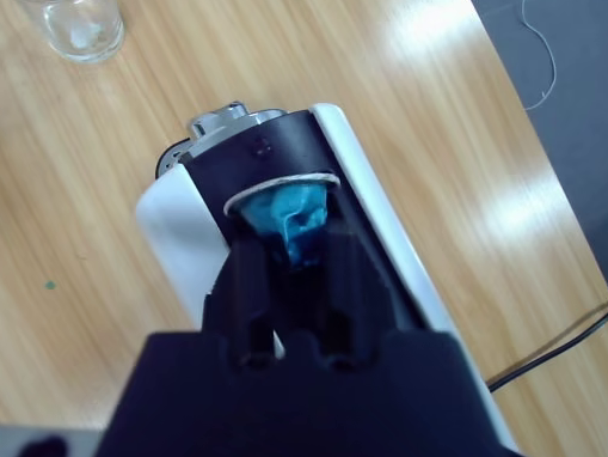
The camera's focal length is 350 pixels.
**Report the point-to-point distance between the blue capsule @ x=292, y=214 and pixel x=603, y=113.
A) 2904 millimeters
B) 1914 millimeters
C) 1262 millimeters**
B

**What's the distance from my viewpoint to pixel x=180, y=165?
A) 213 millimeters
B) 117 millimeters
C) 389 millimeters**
B

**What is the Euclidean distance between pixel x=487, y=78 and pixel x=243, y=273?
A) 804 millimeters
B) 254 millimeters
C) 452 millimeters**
C

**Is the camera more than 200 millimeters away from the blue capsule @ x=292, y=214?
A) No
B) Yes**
A

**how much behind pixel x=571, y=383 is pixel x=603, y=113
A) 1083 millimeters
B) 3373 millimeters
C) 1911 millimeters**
A

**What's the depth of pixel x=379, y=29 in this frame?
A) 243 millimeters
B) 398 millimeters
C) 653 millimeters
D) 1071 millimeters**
B

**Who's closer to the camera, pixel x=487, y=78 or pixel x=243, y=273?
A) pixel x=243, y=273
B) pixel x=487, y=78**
A

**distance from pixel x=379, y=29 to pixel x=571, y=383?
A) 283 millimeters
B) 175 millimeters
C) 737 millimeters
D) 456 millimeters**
D

